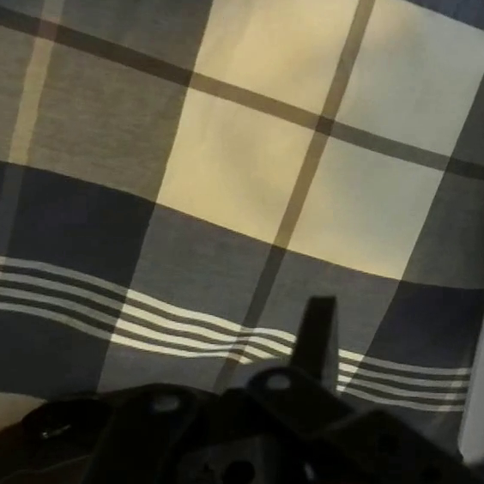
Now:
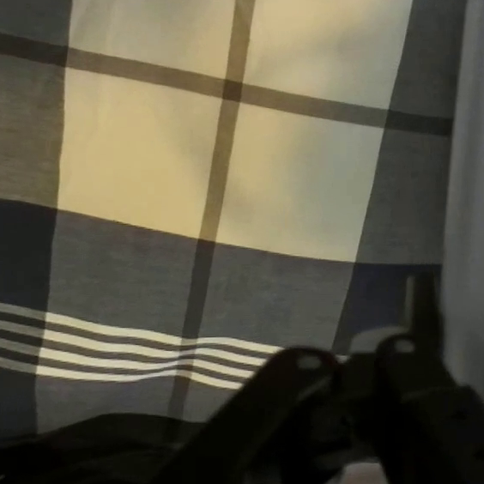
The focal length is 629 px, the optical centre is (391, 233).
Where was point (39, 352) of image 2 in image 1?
[116, 322]
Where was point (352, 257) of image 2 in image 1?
[399, 276]
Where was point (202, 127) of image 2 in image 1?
[293, 151]
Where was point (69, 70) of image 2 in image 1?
[190, 90]
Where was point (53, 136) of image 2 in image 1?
[166, 141]
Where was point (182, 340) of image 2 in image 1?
[241, 327]
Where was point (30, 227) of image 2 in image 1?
[132, 216]
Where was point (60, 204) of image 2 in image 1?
[159, 199]
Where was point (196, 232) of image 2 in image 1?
[271, 238]
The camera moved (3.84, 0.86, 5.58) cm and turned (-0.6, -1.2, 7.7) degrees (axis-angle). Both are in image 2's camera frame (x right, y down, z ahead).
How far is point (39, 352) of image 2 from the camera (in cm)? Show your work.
Same point in image 1: (116, 322)
Lens distortion: small
Without the rotation = (116, 322) rotated by (0.6, 1.2, -7.7) degrees = (146, 349)
Parallax in x = 146 - 39 = 107 px
Pixels from centre = 146 - 391 = -245 px
Depth = (focal length · move right - pixels from centre · move ahead) / parallax = (629 · 3.84 - (-245) · 5.58) / 107 = (2415.36 - (-1367.1)) / 107 = 3782.46 / 107 = 35.4 cm
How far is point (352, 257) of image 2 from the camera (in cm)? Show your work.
Same point in image 1: (399, 276)
Lens distortion: small
Without the rotation = (399, 276) rotated by (0.6, 1.2, -7.7) degrees = (417, 267)
Parallax in x = 417 - 352 = 65 px
Pixels from centre = 417 - 391 = 26 px
Depth = (focal length · move right - pixels from centre · move ahead) / parallax = (629 · 3.84 - 26 · 5.58) / 65 = (2415.36 - 145.08) / 65 = 2270.28 / 65 = 34.9 cm
